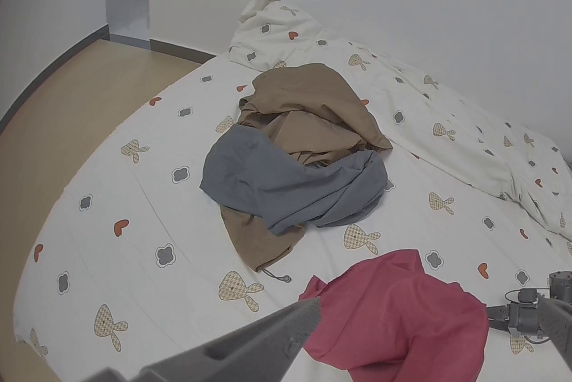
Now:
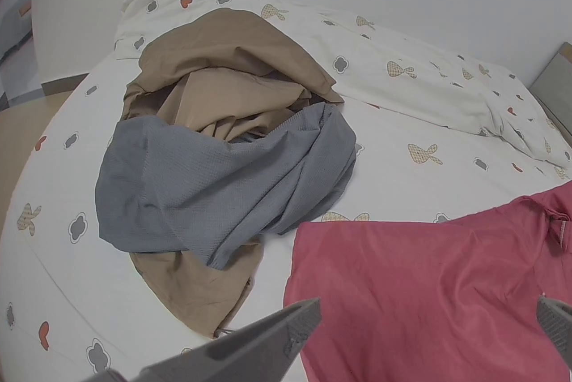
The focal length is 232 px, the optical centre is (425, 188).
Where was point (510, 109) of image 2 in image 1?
[537, 181]
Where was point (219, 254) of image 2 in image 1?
[278, 225]
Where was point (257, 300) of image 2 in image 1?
[291, 262]
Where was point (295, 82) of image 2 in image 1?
[356, 133]
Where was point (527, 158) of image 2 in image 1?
[540, 227]
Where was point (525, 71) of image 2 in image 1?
out of view
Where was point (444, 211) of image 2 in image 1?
[438, 250]
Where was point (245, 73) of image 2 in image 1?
[325, 120]
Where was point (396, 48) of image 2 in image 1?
[451, 109]
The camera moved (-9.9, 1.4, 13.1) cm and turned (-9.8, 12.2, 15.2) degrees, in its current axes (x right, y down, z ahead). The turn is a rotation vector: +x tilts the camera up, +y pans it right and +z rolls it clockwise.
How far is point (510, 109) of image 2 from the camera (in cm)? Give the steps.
In image 1: (537, 181)
Lens distortion: too large to triangulate
Depth by eye: about 84.1 cm
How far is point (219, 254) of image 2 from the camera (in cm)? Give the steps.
In image 1: (278, 225)
Lens distortion: too large to triangulate
Depth by eye: about 19.4 cm
